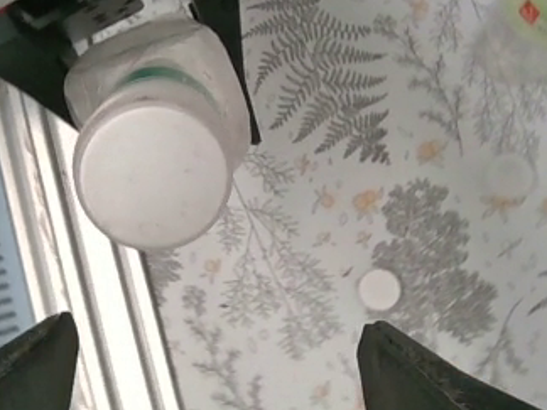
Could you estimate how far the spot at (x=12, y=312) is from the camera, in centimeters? 47.8 cm
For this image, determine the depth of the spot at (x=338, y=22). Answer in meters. 0.512 m
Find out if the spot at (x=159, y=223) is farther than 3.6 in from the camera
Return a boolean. true
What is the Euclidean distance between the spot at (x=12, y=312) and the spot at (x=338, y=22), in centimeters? 32.7 cm
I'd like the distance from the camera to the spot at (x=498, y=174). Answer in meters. 0.479 m
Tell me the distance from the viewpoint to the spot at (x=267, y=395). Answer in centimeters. 46.4 cm
